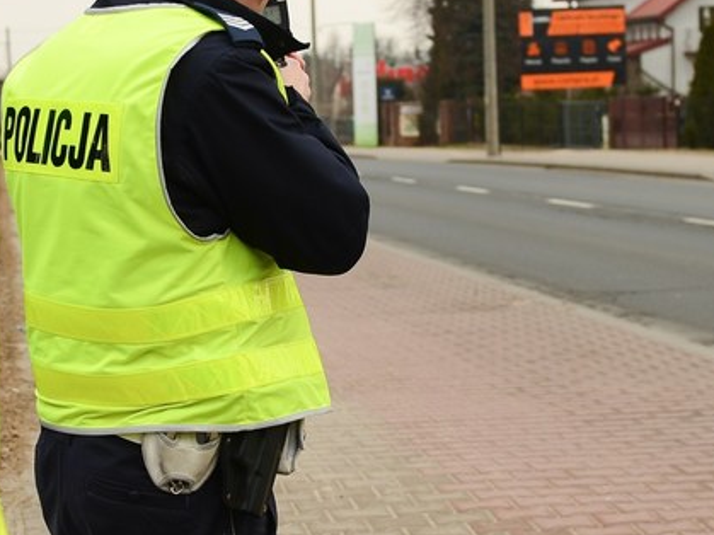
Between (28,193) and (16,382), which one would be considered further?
(16,382)

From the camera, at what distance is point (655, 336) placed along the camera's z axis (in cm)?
1098

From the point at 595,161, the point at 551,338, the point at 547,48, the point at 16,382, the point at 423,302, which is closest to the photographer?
the point at 16,382

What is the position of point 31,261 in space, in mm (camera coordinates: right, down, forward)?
(-614, -10, 2933)

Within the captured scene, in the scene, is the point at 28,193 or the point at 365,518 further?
the point at 365,518

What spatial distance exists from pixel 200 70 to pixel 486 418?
18.6 feet

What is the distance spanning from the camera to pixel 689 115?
171 feet

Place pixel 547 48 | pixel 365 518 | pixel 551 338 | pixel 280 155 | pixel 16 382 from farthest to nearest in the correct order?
pixel 547 48
pixel 551 338
pixel 16 382
pixel 365 518
pixel 280 155

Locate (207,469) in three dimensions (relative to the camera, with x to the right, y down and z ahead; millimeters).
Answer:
(-256, 342, 2685)

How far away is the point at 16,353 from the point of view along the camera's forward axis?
1023cm

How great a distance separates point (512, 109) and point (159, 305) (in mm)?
63105

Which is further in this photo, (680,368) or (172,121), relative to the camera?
(680,368)

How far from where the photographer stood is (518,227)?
20.4 metres

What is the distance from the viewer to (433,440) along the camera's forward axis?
762 centimetres

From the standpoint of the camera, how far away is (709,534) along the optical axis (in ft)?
19.5

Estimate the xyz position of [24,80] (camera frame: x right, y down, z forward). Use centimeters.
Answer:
(-65, -36, 302)

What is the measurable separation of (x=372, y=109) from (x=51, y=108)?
223 ft

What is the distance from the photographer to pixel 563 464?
23.2 ft

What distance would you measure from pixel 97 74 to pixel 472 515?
3.77m

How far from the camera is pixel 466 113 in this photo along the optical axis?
7004 centimetres

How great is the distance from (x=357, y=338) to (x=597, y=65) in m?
56.6

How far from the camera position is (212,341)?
272 centimetres

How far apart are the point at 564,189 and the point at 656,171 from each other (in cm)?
590
